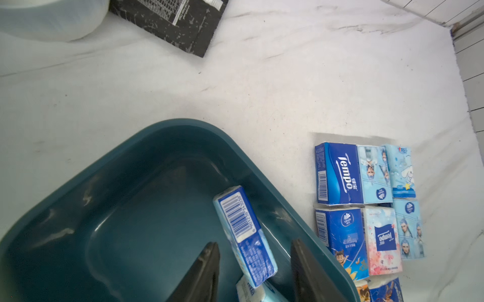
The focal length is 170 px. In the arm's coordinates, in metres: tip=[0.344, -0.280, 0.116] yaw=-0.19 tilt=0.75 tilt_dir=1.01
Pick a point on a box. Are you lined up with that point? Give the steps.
Box: at (182, 122)
Where the gripper would land if it went straight down: (230, 228)
Error right in the picture ≈ -0.042 m
Error up in the picture ≈ 0.077 m
Picture right, in the arm's axes = (cos(yaw), sin(yaw)) = (cos(-0.19), sin(-0.19)) = (0.982, -0.189)
Picture up, in the arm's axes = (-sin(yaw), cos(yaw)) = (0.189, 0.982)
Move = error right × picture right + error up × picture up = -0.042 × (0.982, -0.189) + 0.077 × (0.189, 0.982) = (-0.027, 0.084) m
Target = tip + move = (0.344, -0.280) + (-0.027, 0.084) = (0.317, -0.196) m
Length of the move = √((-0.027)² + 0.084²) = 0.088 m
Lined up (within 0.02 m)? 0.088 ≥ 0.02, so no
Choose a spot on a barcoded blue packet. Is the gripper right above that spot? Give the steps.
Barcoded blue packet: at (243, 230)
Where the gripper would land if it went straight down: (230, 228)
Error right in the picture ≈ 0.012 m
Error up in the picture ≈ -0.002 m
Picture right, in the arm's axes = (cos(yaw), sin(yaw)) = (cos(-0.19), sin(-0.19)) = (0.982, -0.189)
Picture up, in the arm's axes = (-sin(yaw), cos(yaw)) = (0.189, 0.982)
Move = error right × picture right + error up × picture up = 0.012 × (0.982, -0.189) + (-0.002) × (0.189, 0.982) = (0.011, -0.004) m
Target = tip + move = (0.344, -0.280) + (0.011, -0.004) = (0.355, -0.284) m
Length of the move = √(0.011² + (-0.004)²) = 0.012 m
Lined up (within 0.02 m)? 0.012 < 0.02, so yes
